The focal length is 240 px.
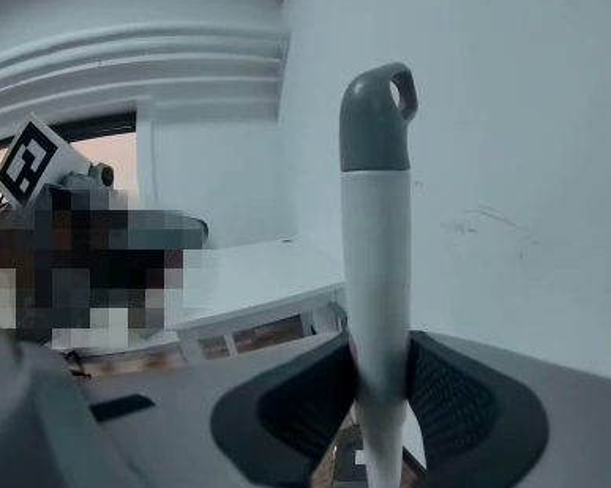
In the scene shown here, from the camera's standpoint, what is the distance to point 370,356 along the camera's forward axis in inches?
3.46

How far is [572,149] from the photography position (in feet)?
0.493

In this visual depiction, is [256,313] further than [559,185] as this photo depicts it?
Yes

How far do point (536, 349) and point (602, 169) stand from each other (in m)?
0.281

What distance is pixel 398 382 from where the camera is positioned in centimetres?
9.0

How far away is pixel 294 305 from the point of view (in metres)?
0.777

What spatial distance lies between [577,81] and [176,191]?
2048 millimetres

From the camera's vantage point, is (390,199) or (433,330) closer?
(390,199)

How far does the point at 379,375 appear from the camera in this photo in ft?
0.292

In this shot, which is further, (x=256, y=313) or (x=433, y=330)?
(x=256, y=313)

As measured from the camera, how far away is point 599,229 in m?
0.139

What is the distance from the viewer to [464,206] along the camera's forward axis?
13.22 inches

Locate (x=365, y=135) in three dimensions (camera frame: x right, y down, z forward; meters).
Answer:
(0.017, -0.033, 0.066)

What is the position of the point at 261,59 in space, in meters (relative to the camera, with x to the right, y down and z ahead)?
(-0.404, -1.310, 1.497)

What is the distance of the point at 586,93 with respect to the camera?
0.366 feet

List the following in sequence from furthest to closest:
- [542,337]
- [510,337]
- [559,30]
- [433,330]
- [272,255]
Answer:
[272,255] > [433,330] > [510,337] > [542,337] > [559,30]

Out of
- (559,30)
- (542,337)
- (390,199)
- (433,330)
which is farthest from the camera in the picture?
(433,330)

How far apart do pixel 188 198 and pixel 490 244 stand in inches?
73.99

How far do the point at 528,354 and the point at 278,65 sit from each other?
211.4 centimetres

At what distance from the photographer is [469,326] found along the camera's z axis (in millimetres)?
372

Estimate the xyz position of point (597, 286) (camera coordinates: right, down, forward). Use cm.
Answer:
(33.4, 6.9, 14.9)

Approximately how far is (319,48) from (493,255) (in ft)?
3.367

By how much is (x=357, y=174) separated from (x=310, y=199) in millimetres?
1149
